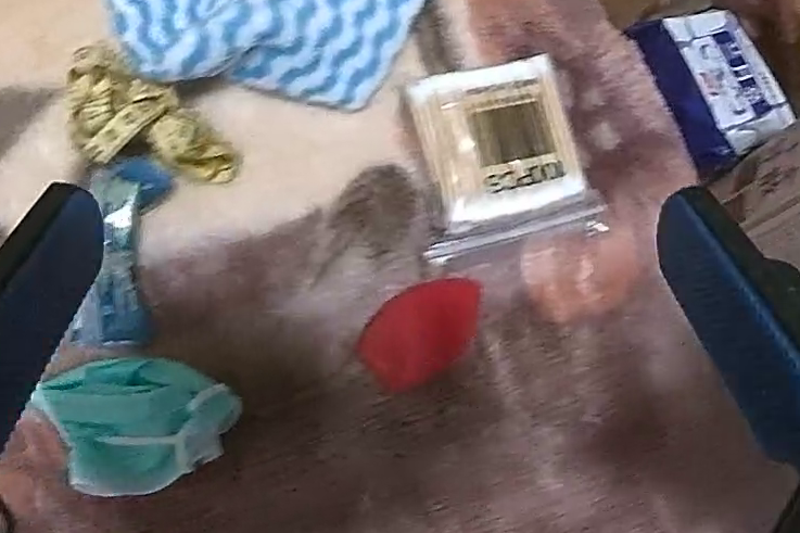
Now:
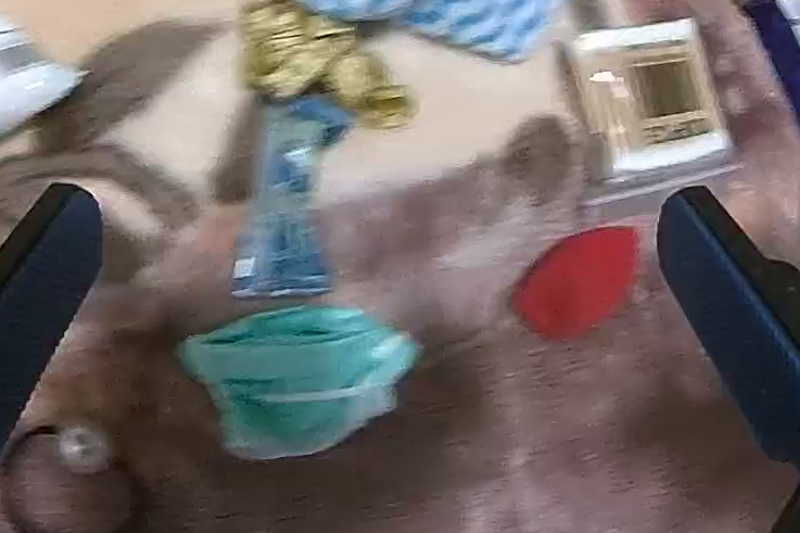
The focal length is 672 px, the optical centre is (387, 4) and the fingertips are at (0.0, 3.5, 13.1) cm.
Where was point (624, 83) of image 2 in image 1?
[465, 128]
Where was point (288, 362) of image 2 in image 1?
[119, 409]
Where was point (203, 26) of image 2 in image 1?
[39, 93]
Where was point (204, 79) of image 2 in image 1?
[41, 143]
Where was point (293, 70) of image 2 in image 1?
[110, 134]
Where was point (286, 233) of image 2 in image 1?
[111, 289]
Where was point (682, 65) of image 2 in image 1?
[531, 106]
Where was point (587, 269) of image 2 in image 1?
[431, 320]
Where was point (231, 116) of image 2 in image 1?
[65, 177]
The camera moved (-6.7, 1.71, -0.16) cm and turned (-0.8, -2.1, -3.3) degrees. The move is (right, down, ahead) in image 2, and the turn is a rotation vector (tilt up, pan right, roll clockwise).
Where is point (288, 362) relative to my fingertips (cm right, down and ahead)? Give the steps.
Match in image 1: (119, 409)
Lens distortion: too large to triangulate
Depth ~ 21.0 cm
Right of the camera ~ -3.5 cm
Down from the camera ~ 12.6 cm
From the fingertips = (right, down, depth) - fingertips = (-3.5, 12.6, 21.0) - (0.0, 3.5, 13.1) = (-3.5, 9.1, 7.9) cm
If I closed now, would that point be between the fingertips? no
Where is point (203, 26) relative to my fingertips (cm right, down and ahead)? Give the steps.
Match in image 1: (39, 93)
Lens distortion: too large to triangulate
Depth ~ 27.0 cm
Right of the camera ~ -7.6 cm
Down from the camera ~ 0.9 cm
From the fingertips = (right, down, depth) - fingertips = (-7.6, 0.9, 27.0) - (0.0, 3.5, 13.1) = (-7.6, -2.6, 13.9) cm
If I closed now, would that point be between the fingertips? no
